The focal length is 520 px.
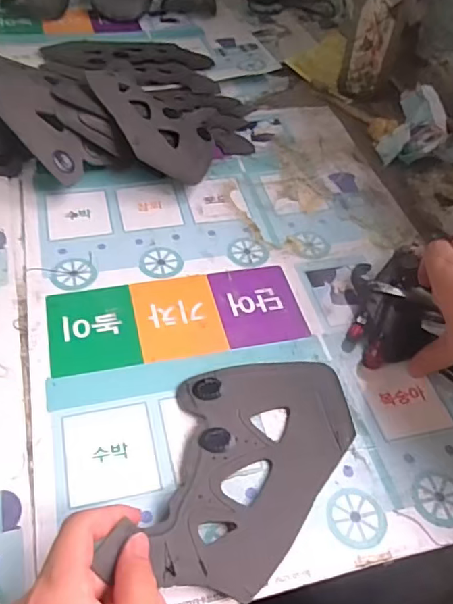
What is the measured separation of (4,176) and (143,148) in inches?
6.01

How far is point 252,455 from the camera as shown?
0.368m

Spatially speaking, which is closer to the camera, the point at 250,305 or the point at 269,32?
the point at 250,305

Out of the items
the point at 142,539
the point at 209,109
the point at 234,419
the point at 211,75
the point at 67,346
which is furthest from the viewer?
the point at 211,75

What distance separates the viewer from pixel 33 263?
47.9cm

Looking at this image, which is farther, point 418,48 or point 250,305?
point 418,48

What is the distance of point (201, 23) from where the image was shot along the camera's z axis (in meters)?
0.856

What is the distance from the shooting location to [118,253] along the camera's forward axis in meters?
0.496

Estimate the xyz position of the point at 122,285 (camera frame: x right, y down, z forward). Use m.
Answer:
(-0.093, -0.015, 0.469)

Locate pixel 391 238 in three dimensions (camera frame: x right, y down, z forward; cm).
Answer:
(16.9, -6.5, 54.4)

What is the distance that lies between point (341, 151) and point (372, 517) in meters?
0.438

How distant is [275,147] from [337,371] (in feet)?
1.051

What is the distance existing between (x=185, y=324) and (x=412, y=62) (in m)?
0.573

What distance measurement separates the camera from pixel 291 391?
40.8cm

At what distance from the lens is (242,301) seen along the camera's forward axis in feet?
1.540

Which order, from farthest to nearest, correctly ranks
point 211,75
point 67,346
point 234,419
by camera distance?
point 211,75 > point 67,346 > point 234,419

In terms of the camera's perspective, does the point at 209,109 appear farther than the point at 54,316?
Yes

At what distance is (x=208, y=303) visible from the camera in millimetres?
463

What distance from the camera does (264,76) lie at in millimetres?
761

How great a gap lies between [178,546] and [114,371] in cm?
14.9

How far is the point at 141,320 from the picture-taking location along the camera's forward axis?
445 millimetres

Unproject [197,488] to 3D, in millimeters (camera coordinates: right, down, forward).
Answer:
(-19, 123, 341)

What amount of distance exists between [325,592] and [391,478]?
38.1cm
